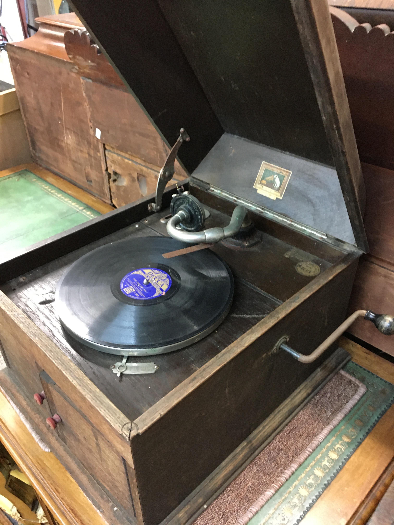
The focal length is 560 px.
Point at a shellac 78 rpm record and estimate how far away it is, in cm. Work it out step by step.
Pixel: (143, 297)
Endpoints: (55, 303), (233, 289)
Apparent size = √((233 - 55)² + (303 - 289)²) = 179 px
Actual size ≈ 25.2 cm
Depth = focal length × actual size / apparent size = 560 × 25.2 / 179 = 78.8 cm
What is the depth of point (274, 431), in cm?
82.3
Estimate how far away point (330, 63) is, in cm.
63.0
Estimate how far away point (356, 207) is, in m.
0.772
